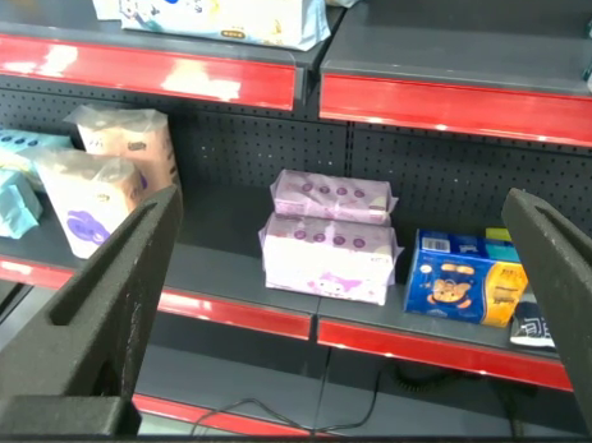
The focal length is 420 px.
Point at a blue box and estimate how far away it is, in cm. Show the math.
Location: (464, 280)
Endpoints: (409, 268), (524, 288)
Apparent span = √((524 - 409)² + (288 - 268)²) = 117 px
Real span ≈ 16.5 cm
Distance from the camera = focal length · real span / apparent span = 420 · 16.5 / 117 = 59.2 cm
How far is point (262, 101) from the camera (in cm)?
40.5
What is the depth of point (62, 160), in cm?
63.6
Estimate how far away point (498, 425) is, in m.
0.89
